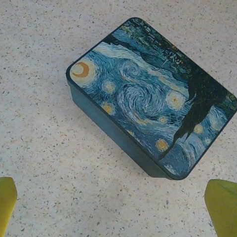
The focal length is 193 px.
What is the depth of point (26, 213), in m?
0.24
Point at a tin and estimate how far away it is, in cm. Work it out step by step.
Position in the image: (151, 98)
Edge pixels: (89, 50), (207, 148)
Span in the image = sqrt((207 - 89)**2 + (148 - 50)**2) = 153 px
Actual span ~ 17.2 cm
Distance from the camera = focal length * actual span / span in the image = 193 * 17.2 / 153 = 21.7 cm
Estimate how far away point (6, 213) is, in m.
0.09
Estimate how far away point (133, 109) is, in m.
0.21
